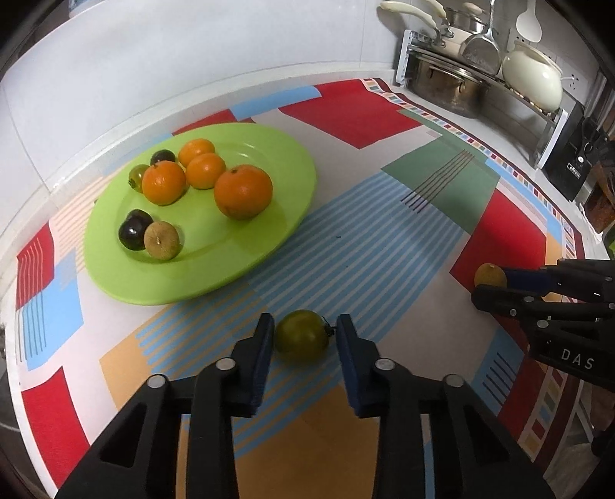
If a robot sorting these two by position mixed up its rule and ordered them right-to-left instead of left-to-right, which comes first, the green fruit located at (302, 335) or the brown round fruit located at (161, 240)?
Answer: the green fruit
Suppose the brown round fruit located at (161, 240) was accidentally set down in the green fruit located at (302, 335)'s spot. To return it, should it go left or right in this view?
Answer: left
